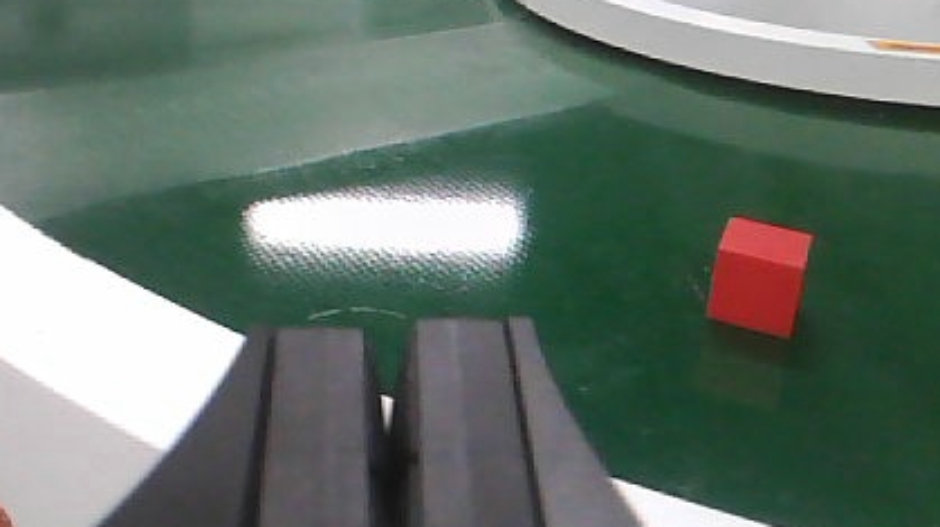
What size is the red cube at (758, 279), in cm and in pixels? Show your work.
Physical size ≈ 4.7 cm
Endpoints: (747, 329), (771, 224)
Size in pixels = √((771 − 747)² + (329 − 224)²) = 108 px
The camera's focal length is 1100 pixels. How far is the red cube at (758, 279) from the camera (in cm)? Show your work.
Depth = focal length × physical size ÷ size in pixels = 1100 × 4.7 ÷ 108 = 47.9 cm
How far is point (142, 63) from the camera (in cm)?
75.4
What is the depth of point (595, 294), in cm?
49.3
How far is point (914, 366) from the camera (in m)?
0.454
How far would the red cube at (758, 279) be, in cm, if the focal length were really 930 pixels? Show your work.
Depth = focal length × physical size ÷ size in pixels = 930 × 4.7 ÷ 108 = 40.5 cm
